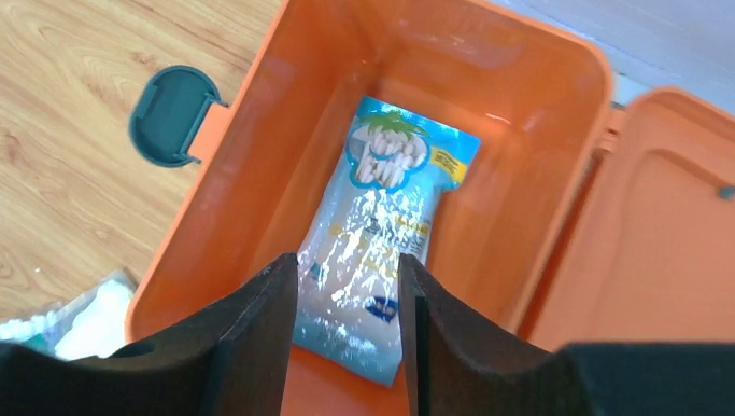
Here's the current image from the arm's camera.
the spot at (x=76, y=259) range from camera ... 34.0 centimetres
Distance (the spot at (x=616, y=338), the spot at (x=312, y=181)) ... 20.9 centimetres
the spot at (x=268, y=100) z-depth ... 23.8 centimetres
